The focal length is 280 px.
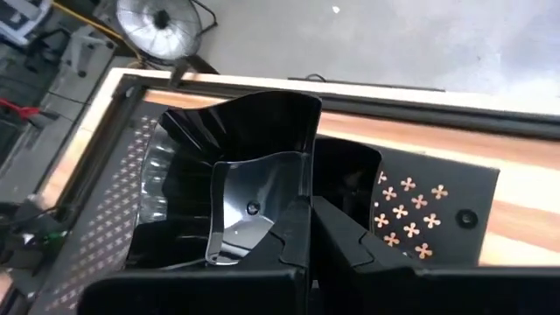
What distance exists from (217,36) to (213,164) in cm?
209.8

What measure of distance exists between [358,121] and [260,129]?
8.86 inches

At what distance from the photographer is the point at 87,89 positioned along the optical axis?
256.2cm

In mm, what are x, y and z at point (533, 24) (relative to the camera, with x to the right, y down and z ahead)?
(984, -534, 1120)

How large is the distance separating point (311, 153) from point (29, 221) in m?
0.636

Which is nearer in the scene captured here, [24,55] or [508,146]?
[508,146]

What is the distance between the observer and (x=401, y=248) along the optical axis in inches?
5.82

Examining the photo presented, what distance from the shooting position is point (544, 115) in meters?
0.258

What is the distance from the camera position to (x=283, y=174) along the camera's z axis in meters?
0.154

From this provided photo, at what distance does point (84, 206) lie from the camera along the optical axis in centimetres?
53.0

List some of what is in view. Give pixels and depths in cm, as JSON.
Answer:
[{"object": "wavy-rimmed mini plate", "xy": [236, 189], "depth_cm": 16.1}]

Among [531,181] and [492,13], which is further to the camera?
[492,13]

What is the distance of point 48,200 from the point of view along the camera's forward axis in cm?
58.5

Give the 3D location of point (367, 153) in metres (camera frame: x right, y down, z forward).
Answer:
(0.039, -0.002, 0.137)

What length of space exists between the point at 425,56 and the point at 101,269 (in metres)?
1.410

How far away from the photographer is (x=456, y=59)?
120.3 cm

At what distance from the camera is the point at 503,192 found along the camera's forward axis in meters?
0.263

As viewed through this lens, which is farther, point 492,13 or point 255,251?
point 492,13
